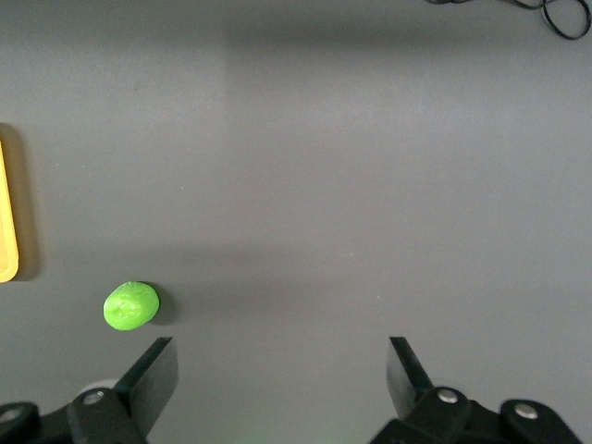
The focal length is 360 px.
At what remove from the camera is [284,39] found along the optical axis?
523 mm

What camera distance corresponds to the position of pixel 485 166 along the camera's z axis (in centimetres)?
54.6

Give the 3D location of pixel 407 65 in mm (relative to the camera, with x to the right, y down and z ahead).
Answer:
(160, -232, 523)

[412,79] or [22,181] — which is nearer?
[412,79]

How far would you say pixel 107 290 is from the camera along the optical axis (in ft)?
2.020

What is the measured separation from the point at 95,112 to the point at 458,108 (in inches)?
21.92

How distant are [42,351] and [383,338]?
2.014ft

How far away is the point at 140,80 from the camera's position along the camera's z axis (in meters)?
0.543

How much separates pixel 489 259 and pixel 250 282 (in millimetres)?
393

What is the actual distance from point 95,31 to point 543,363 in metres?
0.900

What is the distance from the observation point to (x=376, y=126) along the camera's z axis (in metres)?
0.542

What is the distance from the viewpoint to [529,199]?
0.553 m

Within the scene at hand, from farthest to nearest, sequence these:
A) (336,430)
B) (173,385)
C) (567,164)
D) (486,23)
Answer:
(336,430)
(567,164)
(486,23)
(173,385)

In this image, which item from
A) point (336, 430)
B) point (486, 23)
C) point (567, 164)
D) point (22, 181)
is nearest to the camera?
point (486, 23)

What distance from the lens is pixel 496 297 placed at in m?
0.587

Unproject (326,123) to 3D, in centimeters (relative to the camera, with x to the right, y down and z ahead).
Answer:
(4.3, -15.2, 54.4)

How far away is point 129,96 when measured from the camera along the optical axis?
0.549m

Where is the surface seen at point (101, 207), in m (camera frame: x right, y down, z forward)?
(-0.325, -0.026, 0.586)

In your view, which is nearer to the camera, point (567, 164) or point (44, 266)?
point (567, 164)

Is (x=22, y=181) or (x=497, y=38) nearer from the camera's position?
(x=497, y=38)

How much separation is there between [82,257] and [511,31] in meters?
0.757

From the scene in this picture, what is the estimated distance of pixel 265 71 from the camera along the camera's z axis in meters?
0.533

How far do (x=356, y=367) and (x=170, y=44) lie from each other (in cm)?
60.4
